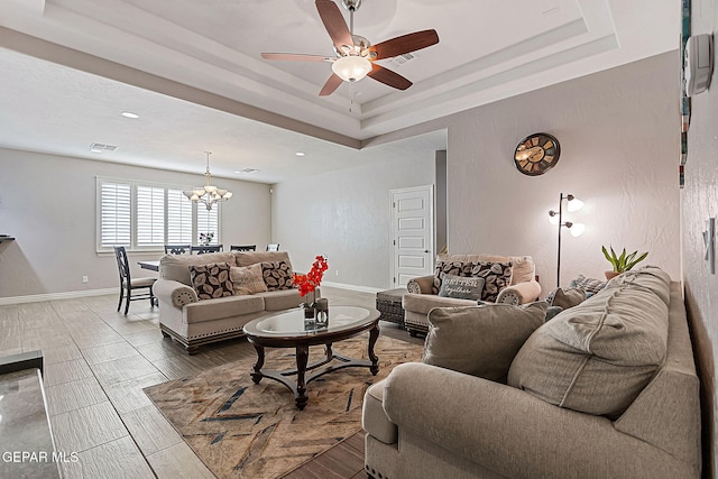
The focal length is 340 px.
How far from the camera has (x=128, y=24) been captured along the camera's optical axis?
3.16 meters

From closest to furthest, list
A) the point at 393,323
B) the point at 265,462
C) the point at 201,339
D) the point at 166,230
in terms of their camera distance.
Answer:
the point at 265,462, the point at 201,339, the point at 393,323, the point at 166,230

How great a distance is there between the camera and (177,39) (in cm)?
345

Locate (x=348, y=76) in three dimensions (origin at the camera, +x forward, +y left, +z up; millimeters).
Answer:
(2717, 86, 1310)

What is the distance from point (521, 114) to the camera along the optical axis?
4.33m

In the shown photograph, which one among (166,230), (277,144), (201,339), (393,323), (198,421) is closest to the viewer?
(198,421)

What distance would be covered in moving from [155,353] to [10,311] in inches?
156

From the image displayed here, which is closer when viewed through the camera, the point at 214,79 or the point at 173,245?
the point at 214,79

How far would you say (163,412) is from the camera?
88.2 inches

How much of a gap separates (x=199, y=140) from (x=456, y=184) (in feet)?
13.9

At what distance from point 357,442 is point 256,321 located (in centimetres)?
126

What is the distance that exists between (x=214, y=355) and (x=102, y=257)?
5.33m

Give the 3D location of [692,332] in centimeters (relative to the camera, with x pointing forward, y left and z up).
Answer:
(134, -132, -37)

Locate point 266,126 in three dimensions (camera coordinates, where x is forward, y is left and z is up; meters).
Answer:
(4.93, 1.35, 1.66)

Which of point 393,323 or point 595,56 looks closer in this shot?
point 595,56

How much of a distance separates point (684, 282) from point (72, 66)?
5.40 metres

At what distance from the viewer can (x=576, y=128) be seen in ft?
12.9

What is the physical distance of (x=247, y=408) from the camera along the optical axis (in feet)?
7.50

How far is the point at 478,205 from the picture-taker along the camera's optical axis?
4719mm

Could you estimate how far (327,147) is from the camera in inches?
241

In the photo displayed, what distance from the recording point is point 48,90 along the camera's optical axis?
3725 millimetres

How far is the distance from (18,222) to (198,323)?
5.40 m
